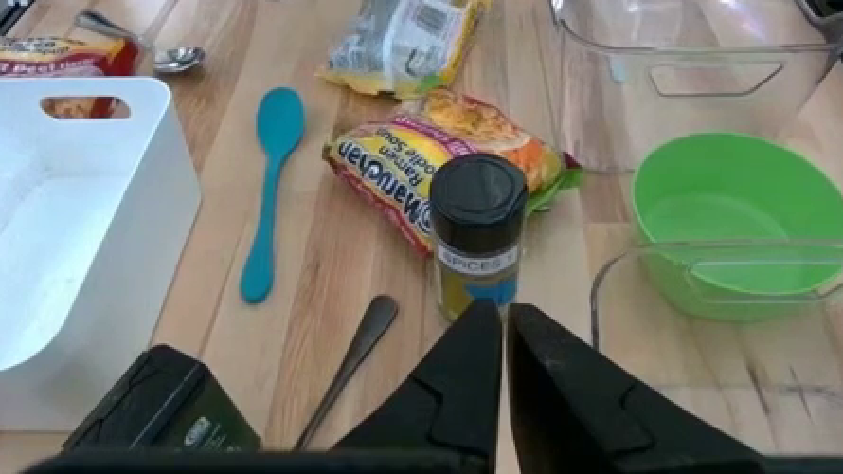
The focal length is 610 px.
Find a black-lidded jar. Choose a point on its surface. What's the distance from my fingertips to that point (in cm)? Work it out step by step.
Where the fingertips would meet: at (506, 328), depth ≈ 10.9 cm
Black-lidded jar: at (478, 184), depth ≈ 27.5 cm
Ahead = object depth - fingertip depth = 27.5 - 10.9 = 16.6 cm
Right of the fingertips ≈ 0.4 cm
Down from the fingertips ≈ -3.6 cm
Total distance = √(ahead² + right² + down²) = √(16.6² + 0.4² + (-3.6)²) = 17.0 cm
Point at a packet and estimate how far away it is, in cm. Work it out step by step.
Pixel: (398, 52)
Edge pixels: (358, 14), (458, 63)
Span in the image = √((458 - 358)² + (63 - 14)²) = 111 px
Real span ≈ 9.2 cm
Depth = focal length × real span / span in the image = 610 × 9.2 / 111 = 50.6 cm
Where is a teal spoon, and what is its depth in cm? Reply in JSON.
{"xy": [281, 109], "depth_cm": 45.6}
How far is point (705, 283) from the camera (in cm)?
31.6
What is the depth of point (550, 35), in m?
0.53
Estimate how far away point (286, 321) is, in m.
0.35
